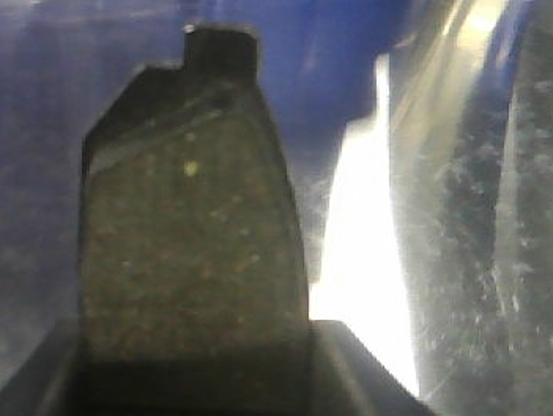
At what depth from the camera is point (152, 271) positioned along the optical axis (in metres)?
0.11

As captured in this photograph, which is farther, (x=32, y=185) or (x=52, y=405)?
(x=32, y=185)

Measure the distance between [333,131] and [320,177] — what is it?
0.05 meters

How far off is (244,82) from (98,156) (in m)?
0.02

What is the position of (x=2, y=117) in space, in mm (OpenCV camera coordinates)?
(-156, -52, 428)

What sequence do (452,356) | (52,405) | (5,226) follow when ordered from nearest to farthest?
(52,405), (5,226), (452,356)

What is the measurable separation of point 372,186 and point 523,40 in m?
0.26

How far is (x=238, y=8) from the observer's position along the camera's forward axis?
574 mm

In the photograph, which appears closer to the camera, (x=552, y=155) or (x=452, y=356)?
(x=452, y=356)

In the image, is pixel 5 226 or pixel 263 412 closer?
pixel 263 412

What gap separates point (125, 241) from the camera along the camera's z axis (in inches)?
4.27

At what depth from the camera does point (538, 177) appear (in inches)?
21.21

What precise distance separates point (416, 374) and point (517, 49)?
351 mm

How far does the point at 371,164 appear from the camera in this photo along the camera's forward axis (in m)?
0.50

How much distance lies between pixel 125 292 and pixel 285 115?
40.2 centimetres

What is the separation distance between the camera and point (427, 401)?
391mm

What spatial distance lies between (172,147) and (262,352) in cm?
3.3

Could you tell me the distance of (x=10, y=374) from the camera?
32.7 cm

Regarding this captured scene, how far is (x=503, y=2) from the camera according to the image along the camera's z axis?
2.296ft

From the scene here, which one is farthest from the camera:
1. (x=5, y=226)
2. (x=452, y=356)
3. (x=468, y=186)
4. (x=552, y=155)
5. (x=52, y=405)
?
(x=552, y=155)

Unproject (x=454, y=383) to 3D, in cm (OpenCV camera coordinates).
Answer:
(8.8, 8.7, 40.3)

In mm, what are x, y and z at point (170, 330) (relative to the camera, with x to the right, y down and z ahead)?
(-15, 18, 111)

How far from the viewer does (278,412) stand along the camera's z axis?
117 millimetres
